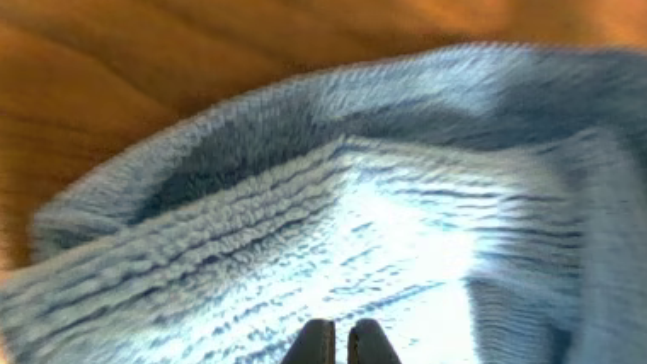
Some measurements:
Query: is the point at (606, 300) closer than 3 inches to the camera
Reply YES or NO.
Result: NO
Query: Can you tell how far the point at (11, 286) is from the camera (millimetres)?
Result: The depth is 112 millimetres.
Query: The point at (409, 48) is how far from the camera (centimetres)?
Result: I'd estimate 15.0 centimetres.
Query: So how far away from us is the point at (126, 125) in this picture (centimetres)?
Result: Somewhere near 11.8 centimetres.
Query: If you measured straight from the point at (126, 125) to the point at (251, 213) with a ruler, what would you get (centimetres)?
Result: My estimate is 3.4 centimetres.
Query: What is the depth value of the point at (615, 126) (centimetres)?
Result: It's 16.2 centimetres away.
